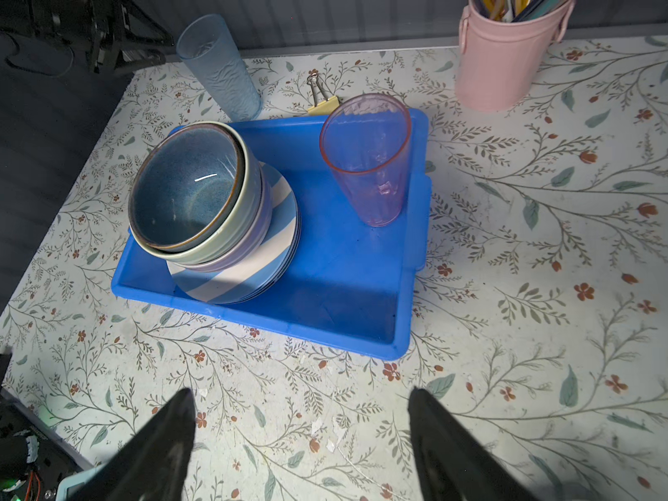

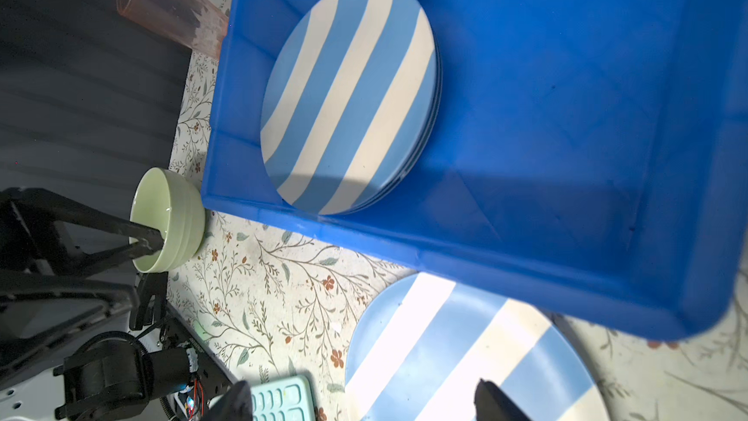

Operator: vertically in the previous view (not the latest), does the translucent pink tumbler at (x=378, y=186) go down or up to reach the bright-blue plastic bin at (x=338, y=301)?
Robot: Down.
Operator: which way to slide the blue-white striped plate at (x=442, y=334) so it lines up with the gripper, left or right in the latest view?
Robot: Left.
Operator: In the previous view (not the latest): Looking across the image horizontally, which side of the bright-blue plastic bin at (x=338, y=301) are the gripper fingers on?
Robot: Left.
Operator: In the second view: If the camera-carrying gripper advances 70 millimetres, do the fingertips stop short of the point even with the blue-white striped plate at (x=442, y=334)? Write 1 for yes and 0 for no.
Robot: 1
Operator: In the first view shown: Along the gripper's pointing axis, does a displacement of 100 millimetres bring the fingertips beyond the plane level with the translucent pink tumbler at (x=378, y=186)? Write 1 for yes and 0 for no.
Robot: 0
